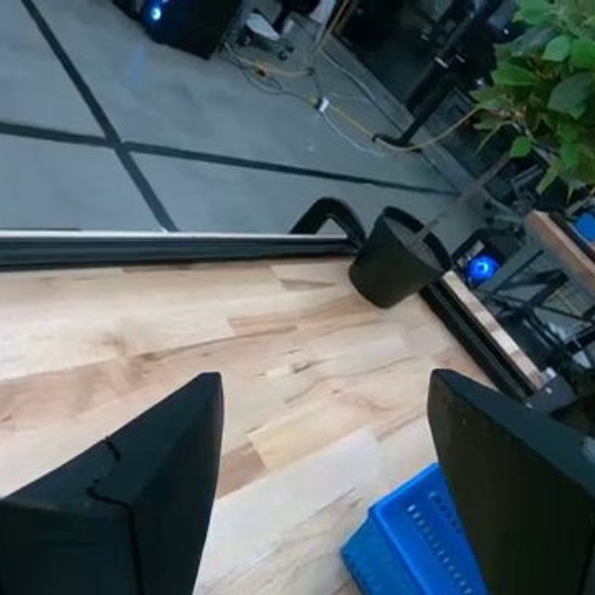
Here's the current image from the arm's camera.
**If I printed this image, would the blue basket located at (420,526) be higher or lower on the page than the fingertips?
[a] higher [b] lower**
b

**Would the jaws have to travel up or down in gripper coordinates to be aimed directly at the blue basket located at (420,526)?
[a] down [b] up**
a

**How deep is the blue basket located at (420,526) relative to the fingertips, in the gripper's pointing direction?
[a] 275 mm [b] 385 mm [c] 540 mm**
a

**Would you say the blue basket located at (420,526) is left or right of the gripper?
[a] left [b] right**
b

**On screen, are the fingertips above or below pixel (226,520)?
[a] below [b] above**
b

